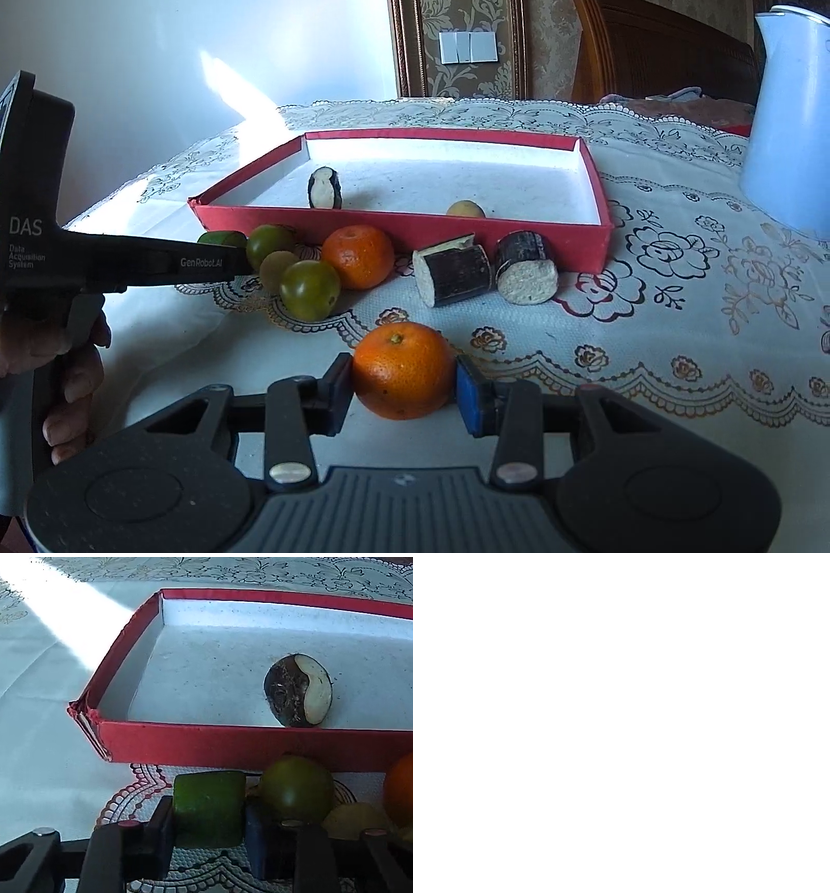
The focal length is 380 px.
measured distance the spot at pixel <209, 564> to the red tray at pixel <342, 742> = 43.2 cm
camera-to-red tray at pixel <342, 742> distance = 17.1 cm
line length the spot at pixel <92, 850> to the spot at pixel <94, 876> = 1.1 cm
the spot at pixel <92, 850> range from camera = 8.4 cm
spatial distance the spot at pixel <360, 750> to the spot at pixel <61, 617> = 31.8 cm
